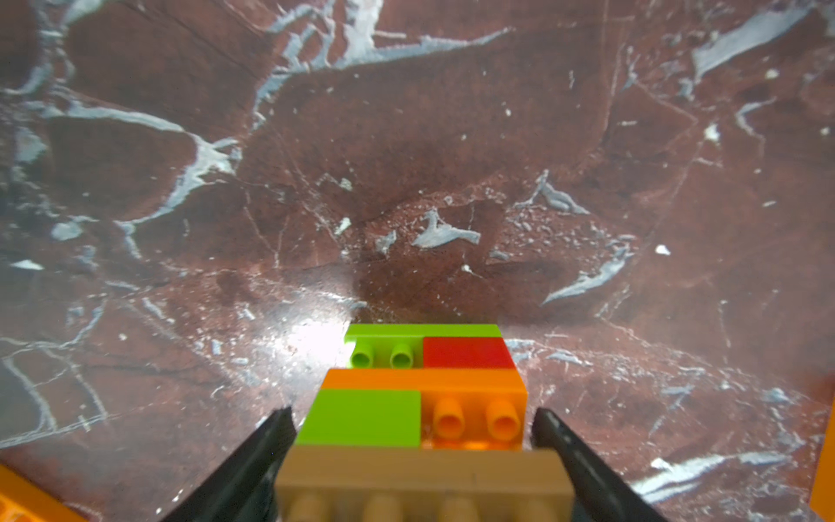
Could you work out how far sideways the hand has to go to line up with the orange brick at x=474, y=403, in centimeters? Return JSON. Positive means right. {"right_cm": 1.9}
